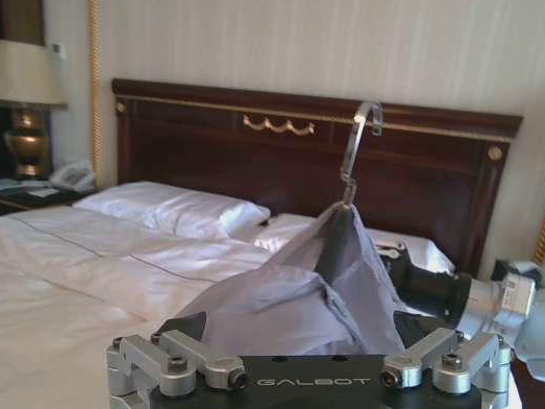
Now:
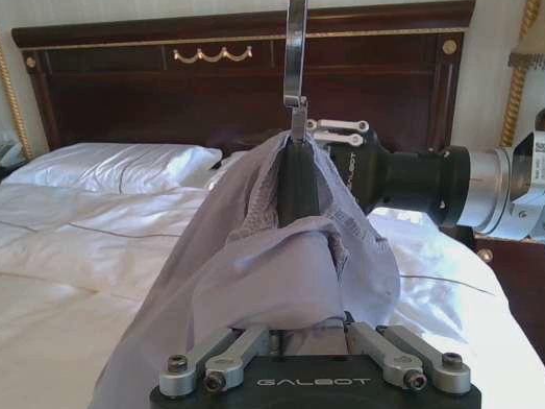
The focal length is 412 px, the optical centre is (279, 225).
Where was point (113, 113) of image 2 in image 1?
[180, 160]
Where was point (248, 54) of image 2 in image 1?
[310, 131]
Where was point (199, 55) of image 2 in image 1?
[266, 125]
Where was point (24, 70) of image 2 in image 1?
[113, 113]
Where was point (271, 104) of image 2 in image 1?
[323, 176]
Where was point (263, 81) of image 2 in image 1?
[319, 156]
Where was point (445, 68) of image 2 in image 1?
[488, 171]
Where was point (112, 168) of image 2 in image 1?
[171, 210]
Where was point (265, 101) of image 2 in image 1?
[317, 173]
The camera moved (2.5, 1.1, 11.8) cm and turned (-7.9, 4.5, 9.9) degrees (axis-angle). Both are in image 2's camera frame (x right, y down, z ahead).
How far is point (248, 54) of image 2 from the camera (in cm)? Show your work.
In image 1: (310, 131)
Lens distortion: small
Corrected for the turn = (310, 131) rotated by (7.9, -4.5, -9.9) degrees = (256, 68)
Parallax in y = 68 - 54 = 14 px
Pixels from centre = 68 - 225 = -157 px
Depth = (focal length * move down - pixels from centre * move ahead) / parallax = (412 * 1.1 - (-157) * 11.8) / 14 = (453.2 - (-1852.6)) / 14 = 2305.8 / 14 = 164.7 cm
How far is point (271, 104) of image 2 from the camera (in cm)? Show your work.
In image 1: (323, 176)
Lens distortion: small
Corrected for the turn = (323, 176) rotated by (7.9, -4.5, -9.9) degrees = (277, 113)
Parallax in y = 113 - 104 = 9 px, too small to triangulate
Depth by eye ~ 171.3 cm
